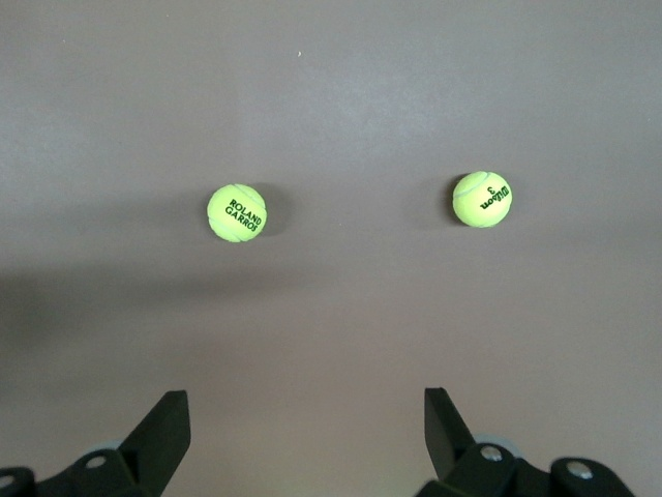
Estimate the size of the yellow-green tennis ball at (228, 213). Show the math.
True size ≈ 6.5 cm
Edge pixels: (208, 213), (266, 213)
Size in the image = 266 - 208 = 58 px
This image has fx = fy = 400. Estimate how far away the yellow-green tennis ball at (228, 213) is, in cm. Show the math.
Distance from the camera = focal length × true size / size in the image = 400 × 6.5 / 58 = 44.8 cm
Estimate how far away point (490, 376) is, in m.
0.591
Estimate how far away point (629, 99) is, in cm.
50.4
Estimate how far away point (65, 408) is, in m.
0.555
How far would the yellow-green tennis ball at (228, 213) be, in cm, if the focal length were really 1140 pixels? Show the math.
Distance from the camera = focal length × true size / size in the image = 1140 × 6.5 / 58 = 127.8 cm
